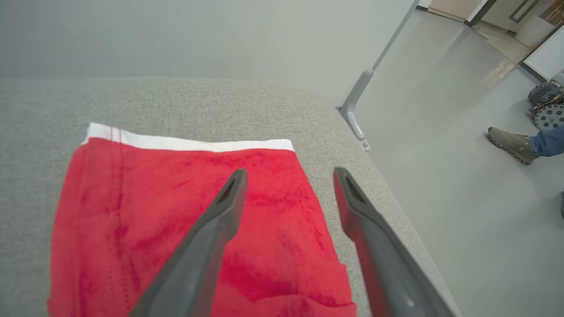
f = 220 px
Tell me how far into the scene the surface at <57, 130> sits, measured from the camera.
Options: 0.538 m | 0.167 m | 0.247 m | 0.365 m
0.167 m

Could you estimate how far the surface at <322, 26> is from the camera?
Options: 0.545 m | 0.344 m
0.545 m

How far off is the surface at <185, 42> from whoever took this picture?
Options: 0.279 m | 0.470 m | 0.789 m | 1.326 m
0.470 m

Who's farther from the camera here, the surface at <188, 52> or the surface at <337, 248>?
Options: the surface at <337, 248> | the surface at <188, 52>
the surface at <188, 52>

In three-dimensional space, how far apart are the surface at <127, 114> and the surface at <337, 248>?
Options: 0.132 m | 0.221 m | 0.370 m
0.221 m

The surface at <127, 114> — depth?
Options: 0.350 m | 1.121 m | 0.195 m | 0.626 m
0.195 m

